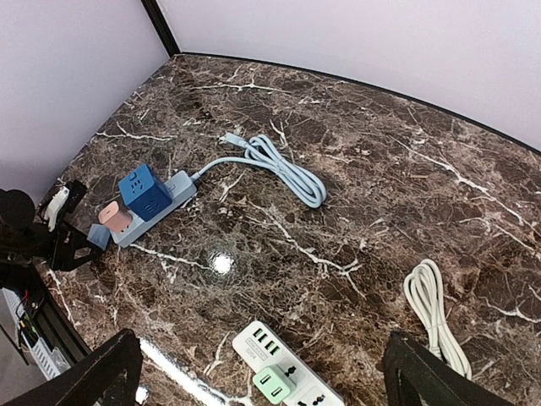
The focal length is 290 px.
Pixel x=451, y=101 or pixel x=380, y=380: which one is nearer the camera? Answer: Pixel x=380, y=380.
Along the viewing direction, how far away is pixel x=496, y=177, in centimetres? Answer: 38.3 cm.
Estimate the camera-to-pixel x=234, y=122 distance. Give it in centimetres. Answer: 56.6 cm.
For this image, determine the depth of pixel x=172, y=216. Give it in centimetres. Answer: 48.4 cm.
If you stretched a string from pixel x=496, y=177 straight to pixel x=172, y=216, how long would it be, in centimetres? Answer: 56.9 cm.
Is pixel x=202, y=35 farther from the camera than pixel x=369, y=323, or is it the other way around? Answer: Pixel x=202, y=35.
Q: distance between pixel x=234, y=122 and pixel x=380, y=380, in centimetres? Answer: 51.1 cm.
